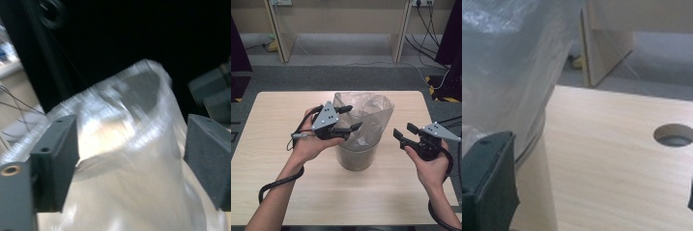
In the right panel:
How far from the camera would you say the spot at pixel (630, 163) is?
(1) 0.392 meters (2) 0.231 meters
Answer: (1) 0.392 meters
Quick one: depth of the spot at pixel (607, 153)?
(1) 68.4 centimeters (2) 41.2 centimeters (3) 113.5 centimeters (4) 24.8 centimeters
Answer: (2) 41.2 centimeters
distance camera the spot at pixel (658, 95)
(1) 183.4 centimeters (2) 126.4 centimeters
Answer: (1) 183.4 centimeters
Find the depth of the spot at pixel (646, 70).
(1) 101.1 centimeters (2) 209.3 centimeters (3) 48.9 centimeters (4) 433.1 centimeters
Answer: (2) 209.3 centimeters
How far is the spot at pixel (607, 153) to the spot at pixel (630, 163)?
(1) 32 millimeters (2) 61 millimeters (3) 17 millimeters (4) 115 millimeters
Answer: (1) 32 millimeters
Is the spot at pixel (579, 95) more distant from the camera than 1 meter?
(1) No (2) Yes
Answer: (1) No
